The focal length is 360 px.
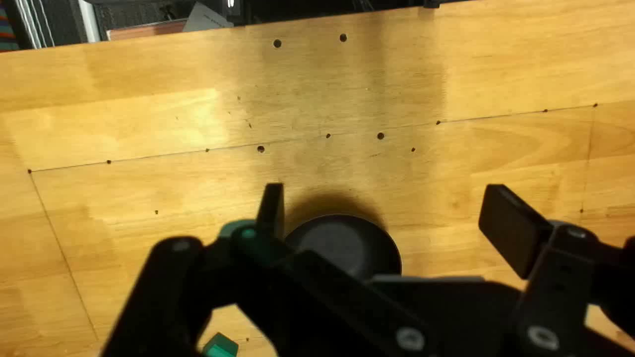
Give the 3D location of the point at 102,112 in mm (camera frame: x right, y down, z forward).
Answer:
(-284, -89, 476)

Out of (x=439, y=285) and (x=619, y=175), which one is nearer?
(x=439, y=285)

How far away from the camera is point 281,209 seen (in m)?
0.142

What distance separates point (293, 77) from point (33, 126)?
34.7 centimetres

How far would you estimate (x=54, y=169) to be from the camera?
0.493 m

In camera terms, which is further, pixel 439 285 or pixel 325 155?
pixel 325 155

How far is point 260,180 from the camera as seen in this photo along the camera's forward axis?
0.506m

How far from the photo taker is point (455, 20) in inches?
18.22

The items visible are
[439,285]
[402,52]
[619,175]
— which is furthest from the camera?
[619,175]

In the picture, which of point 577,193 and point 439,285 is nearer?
point 439,285

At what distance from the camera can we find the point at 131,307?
8.2cm

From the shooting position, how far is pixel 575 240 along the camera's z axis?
0.111 metres

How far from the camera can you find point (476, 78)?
48.1 cm

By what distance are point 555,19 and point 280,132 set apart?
38.3cm

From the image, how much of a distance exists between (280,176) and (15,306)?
0.446 meters

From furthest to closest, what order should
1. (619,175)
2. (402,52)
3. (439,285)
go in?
(619,175), (402,52), (439,285)

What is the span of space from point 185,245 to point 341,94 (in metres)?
0.404

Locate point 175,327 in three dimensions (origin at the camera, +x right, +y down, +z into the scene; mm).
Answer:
(-31, 31, 77)

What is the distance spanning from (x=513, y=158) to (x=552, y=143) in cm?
5.6

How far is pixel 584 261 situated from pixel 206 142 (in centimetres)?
45.8

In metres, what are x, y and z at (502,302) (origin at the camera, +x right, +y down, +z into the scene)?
(0.044, 0.029, 0.087)

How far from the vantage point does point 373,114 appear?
1.602 ft

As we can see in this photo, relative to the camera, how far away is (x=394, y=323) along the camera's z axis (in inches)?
2.75
